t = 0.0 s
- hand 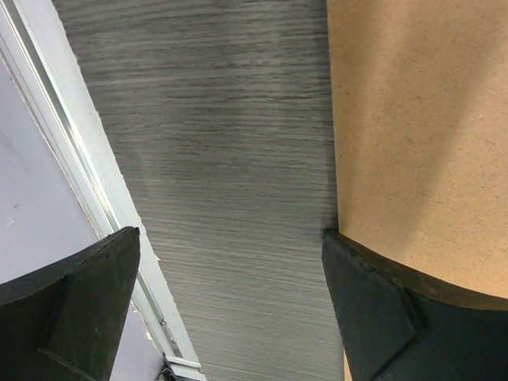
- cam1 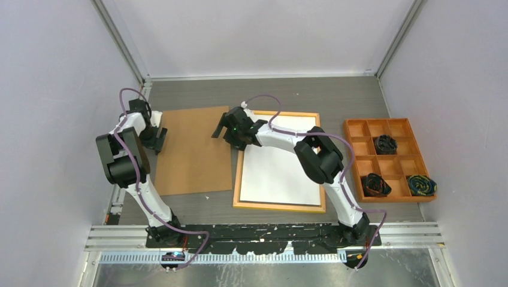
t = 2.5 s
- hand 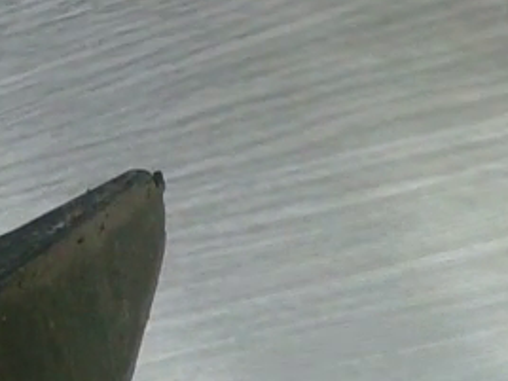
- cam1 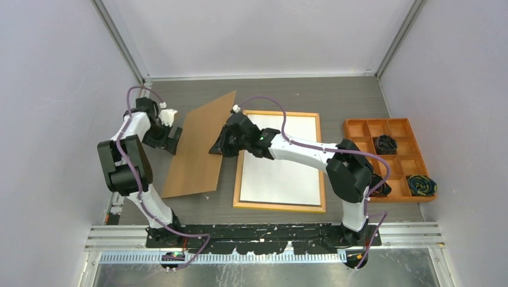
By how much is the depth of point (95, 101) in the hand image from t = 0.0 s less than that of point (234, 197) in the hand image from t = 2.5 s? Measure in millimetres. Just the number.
67
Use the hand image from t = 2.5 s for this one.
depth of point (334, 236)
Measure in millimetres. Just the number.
205
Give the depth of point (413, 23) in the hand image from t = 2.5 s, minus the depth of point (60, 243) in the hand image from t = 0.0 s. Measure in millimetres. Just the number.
-78
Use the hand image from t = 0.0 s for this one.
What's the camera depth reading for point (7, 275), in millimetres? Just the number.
202
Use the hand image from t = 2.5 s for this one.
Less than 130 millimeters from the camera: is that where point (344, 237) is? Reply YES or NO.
NO
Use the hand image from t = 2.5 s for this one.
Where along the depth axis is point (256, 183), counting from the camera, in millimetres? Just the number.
197
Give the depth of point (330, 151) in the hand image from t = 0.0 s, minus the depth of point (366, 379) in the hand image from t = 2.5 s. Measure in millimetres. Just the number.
-117
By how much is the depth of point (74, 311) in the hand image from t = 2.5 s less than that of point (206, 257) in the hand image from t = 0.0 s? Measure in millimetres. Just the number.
60
